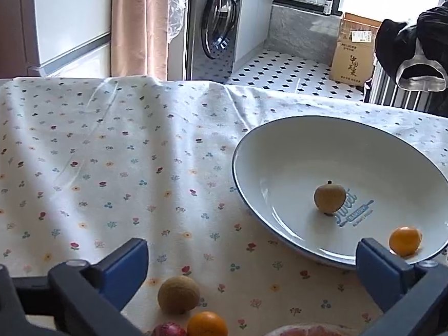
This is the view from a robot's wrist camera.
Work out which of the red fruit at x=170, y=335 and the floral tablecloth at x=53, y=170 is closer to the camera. The red fruit.
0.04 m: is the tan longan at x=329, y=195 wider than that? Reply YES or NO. NO.
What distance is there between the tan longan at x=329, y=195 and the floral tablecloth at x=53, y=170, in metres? Approximately 0.259 m.
